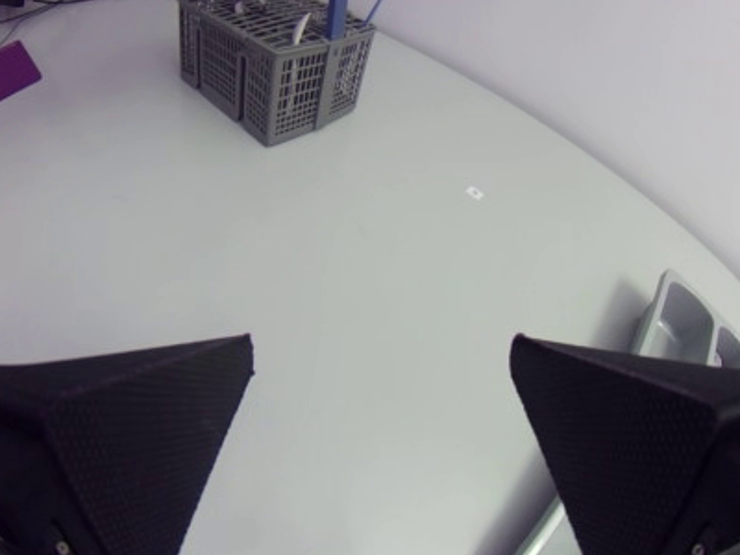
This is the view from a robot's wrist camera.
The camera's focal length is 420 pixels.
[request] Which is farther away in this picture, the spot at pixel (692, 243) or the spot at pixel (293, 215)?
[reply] the spot at pixel (692, 243)
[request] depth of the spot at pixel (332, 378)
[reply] ~0.303 m
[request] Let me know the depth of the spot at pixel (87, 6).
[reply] ~0.613 m
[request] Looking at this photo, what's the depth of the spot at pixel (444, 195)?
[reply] ~0.447 m
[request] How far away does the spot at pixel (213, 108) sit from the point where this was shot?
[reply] ~0.460 m
